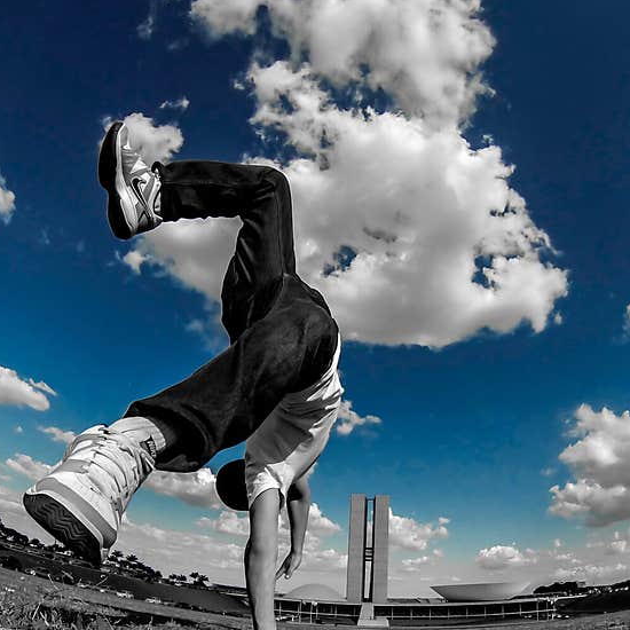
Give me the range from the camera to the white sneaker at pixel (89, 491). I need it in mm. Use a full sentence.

The camera sees the white sneaker at pixel (89, 491) at a depth of 1057 millimeters.

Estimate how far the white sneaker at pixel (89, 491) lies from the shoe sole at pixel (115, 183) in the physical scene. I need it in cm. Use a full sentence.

The actual distance between the shoe sole at pixel (115, 183) and the white sneaker at pixel (89, 491) is close to 91.6 centimeters.

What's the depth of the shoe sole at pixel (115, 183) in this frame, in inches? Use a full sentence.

The range from the camera to the shoe sole at pixel (115, 183) is 61.6 inches.

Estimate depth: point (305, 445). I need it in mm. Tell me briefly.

The distance between the lens and point (305, 445) is 2187 millimeters.

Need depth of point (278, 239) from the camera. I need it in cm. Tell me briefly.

Point (278, 239) appears at a camera distance of 174.1 centimeters.

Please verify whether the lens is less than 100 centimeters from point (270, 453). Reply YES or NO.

NO

